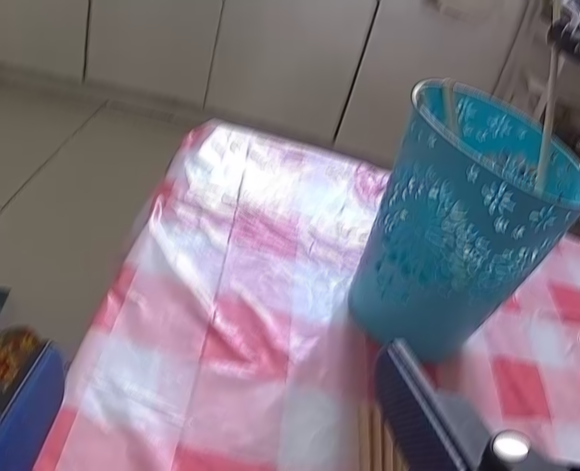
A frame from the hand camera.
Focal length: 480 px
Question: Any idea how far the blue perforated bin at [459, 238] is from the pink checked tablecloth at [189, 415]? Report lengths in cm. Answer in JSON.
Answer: {"value_cm": 17.8}

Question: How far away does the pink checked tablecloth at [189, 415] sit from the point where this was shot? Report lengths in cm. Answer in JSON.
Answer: {"value_cm": 24.5}

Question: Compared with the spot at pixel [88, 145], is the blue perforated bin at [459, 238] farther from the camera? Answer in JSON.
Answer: {"value": false}

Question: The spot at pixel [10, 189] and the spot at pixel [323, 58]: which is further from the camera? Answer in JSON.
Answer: {"value": "spot at pixel [323, 58]"}

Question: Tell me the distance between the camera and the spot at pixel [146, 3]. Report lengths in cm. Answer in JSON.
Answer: {"value_cm": 109.8}

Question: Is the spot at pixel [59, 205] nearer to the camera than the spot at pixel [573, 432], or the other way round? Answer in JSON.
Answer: {"value": "spot at pixel [573, 432]"}

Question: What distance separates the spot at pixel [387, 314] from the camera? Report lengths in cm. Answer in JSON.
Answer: {"value_cm": 31.4}

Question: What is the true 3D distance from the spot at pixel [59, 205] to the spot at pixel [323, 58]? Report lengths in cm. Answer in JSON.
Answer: {"value_cm": 74.2}

